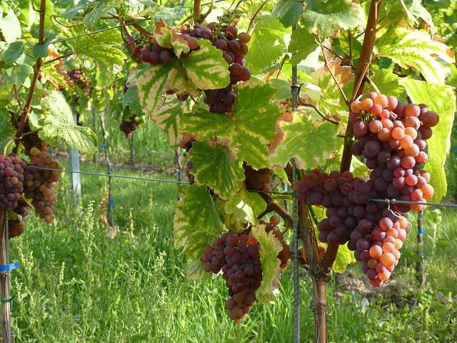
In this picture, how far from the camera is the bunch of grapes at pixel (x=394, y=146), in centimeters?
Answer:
~65.2 cm.
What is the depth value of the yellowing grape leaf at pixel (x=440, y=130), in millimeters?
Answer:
~705 mm.
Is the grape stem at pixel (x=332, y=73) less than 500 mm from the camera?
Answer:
Nope.
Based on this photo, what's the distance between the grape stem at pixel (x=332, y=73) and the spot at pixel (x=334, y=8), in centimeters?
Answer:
~8.3 cm.
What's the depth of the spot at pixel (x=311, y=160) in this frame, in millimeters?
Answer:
~688 mm.
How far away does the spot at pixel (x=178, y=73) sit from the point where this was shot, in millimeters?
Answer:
~725 mm.
